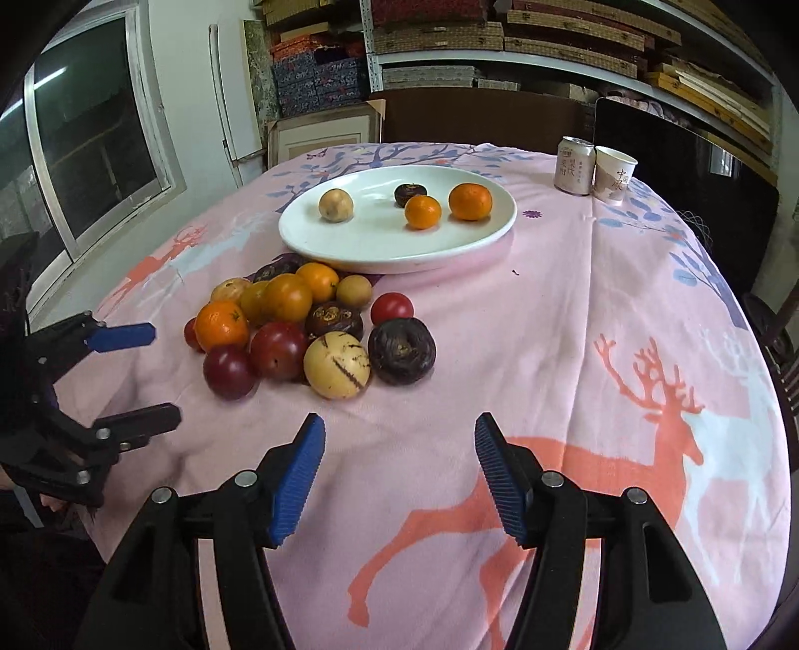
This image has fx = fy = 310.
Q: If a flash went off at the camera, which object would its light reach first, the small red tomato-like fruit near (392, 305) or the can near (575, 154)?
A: The small red tomato-like fruit.
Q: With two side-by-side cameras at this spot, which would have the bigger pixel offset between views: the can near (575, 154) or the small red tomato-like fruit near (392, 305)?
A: The small red tomato-like fruit.
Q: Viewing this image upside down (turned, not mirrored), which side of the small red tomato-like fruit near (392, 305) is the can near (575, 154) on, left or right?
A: Left.
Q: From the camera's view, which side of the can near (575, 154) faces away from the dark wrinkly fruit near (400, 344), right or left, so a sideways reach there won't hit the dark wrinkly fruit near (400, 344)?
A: Right.
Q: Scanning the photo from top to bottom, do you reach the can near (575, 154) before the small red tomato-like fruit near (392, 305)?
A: Yes.
